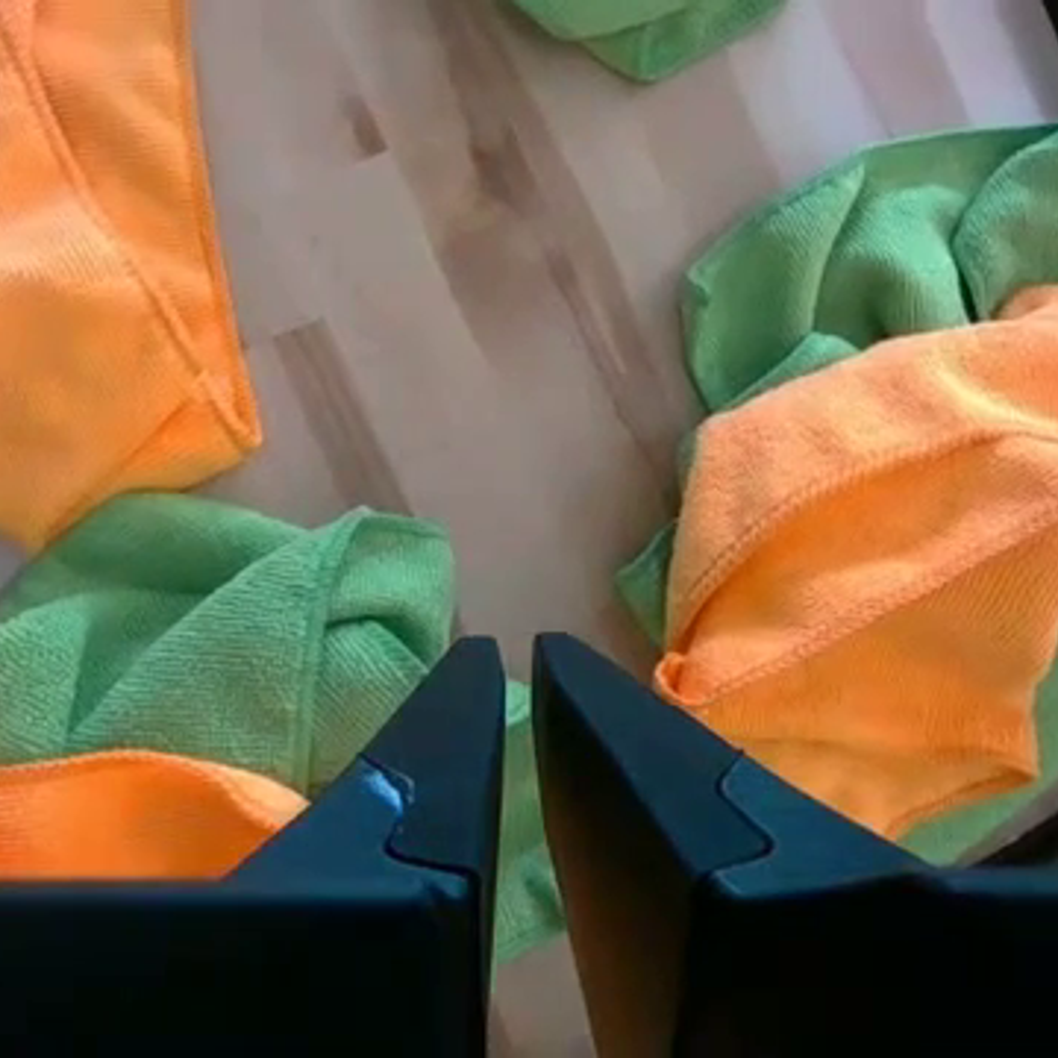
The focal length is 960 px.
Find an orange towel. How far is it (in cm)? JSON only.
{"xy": [988, 471], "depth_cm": 27.3}
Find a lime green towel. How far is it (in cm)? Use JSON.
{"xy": [648, 48], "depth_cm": 33.0}
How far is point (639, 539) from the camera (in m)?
0.33
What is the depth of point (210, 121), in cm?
31.0
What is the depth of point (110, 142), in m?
0.30
